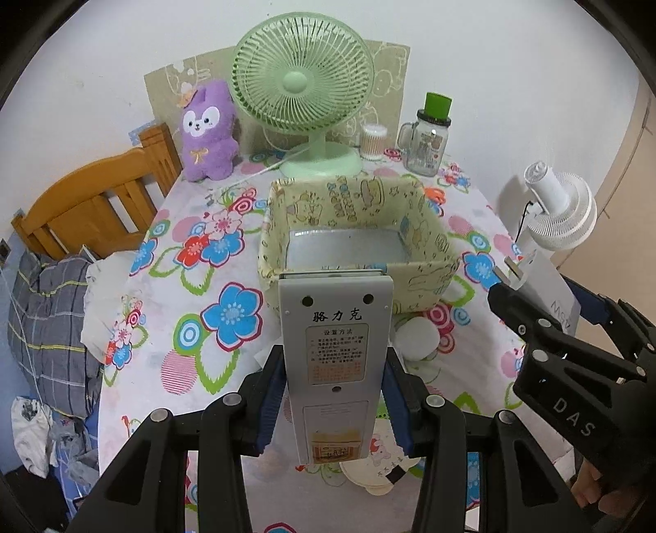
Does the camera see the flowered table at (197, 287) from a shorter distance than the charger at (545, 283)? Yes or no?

No.

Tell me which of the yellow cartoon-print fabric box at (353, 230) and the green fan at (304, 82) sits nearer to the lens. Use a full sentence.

Weighing the yellow cartoon-print fabric box at (353, 230) against the green fan at (304, 82) for camera distance, the nearer is the green fan.

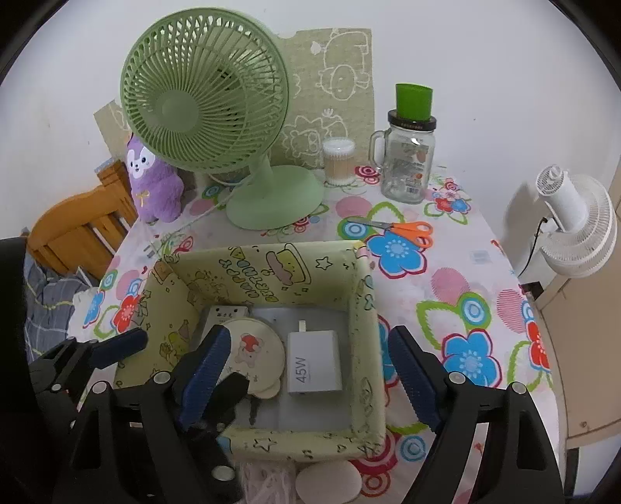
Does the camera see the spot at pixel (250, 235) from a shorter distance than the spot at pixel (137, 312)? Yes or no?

No.

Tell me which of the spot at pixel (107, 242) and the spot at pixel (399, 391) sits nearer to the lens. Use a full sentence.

Weighing the spot at pixel (107, 242) against the spot at pixel (399, 391) for camera distance, the nearer is the spot at pixel (399, 391).

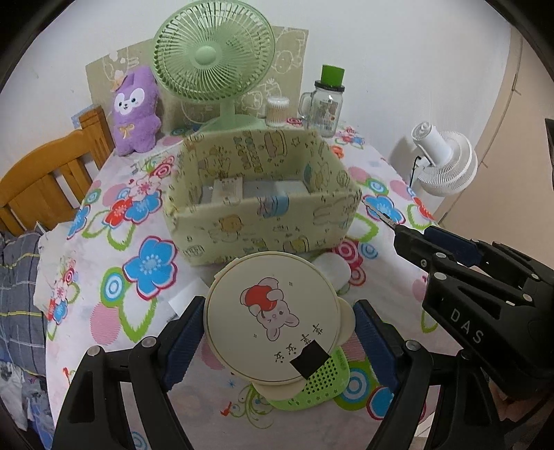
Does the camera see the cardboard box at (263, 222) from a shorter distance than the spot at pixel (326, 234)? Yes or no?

Yes.

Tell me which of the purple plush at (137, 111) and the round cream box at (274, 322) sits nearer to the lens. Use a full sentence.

Weighing the purple plush at (137, 111) against the round cream box at (274, 322) for camera distance, the nearer is the round cream box.

